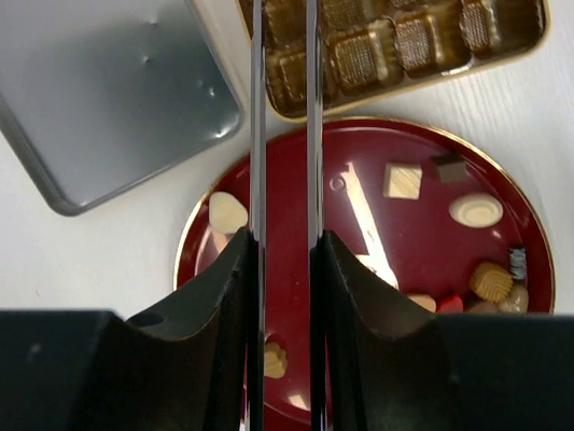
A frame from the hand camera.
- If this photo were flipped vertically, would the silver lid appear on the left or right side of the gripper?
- Left
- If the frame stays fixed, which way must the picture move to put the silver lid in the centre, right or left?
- Right
